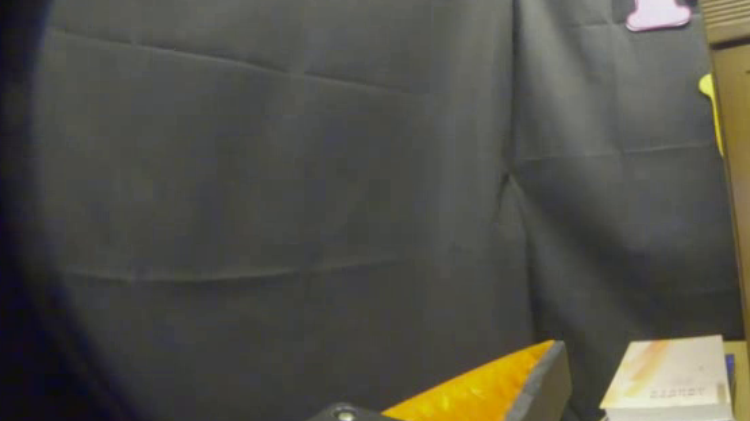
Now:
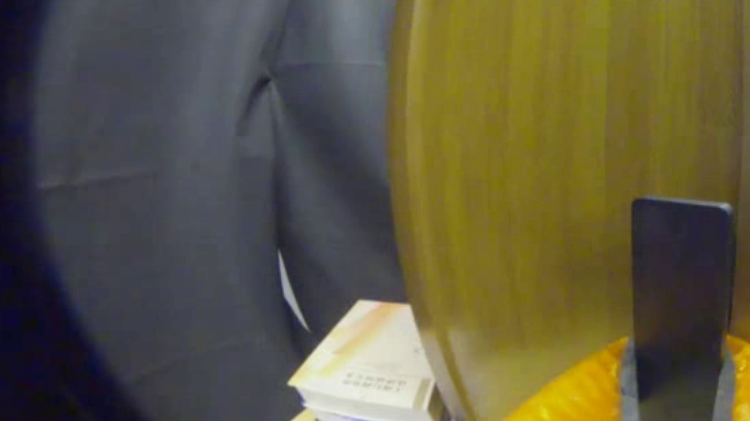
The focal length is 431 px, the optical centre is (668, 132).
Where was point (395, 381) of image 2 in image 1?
[695, 389]
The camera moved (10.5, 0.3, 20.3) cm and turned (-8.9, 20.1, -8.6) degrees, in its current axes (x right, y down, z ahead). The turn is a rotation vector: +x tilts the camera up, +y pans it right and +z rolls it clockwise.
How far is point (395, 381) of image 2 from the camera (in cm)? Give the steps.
In image 1: (695, 389)
Lens distortion: too large to triangulate
Depth ~ 33.8 cm
